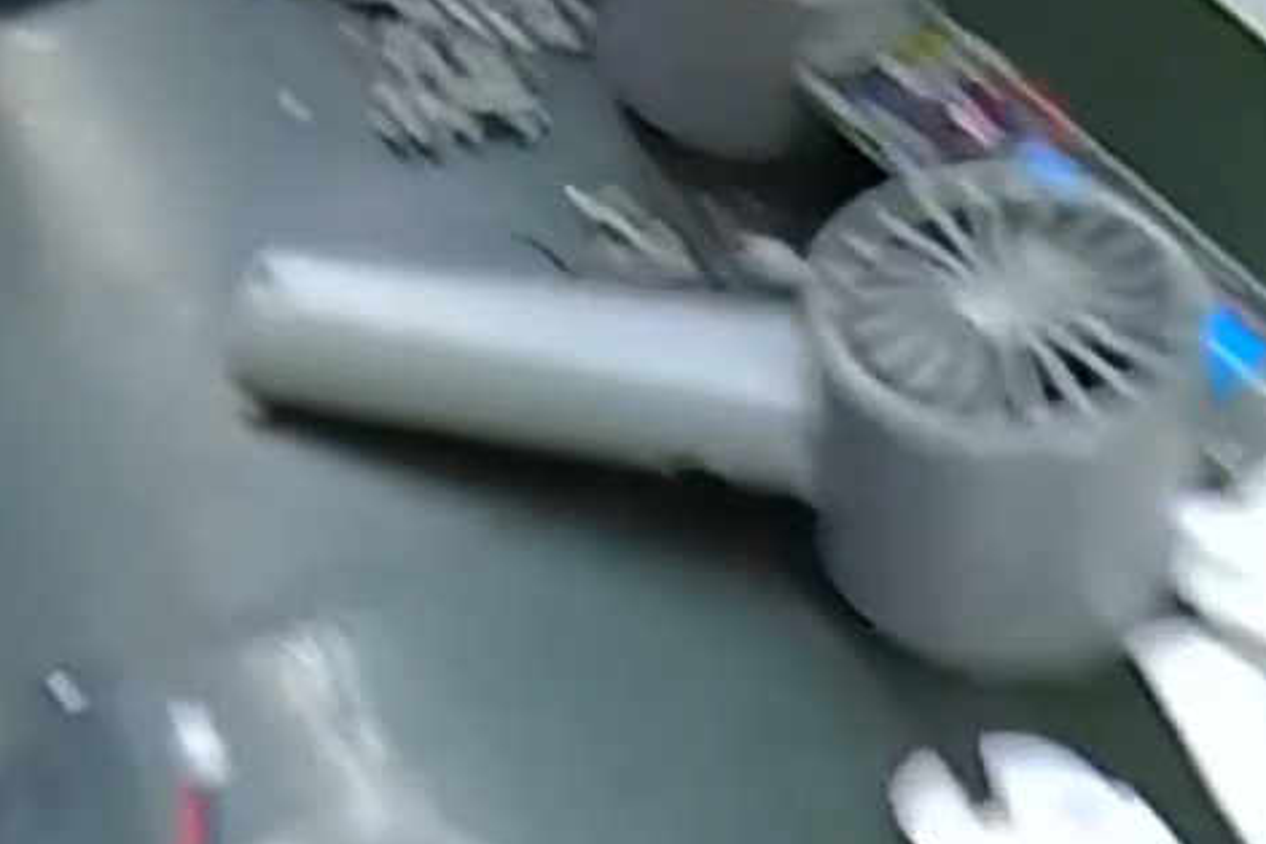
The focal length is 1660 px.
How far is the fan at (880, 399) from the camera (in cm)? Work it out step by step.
Endpoints: (257, 253), (1160, 610)
True size ~ 15.8 cm
Apparent size = sqrt((1160 - 257)**2 + (610 - 253)**2) = 971 px
Distance from the camera = focal length * true size / apparent size = 1660 * 15.8 / 971 = 27.0 cm
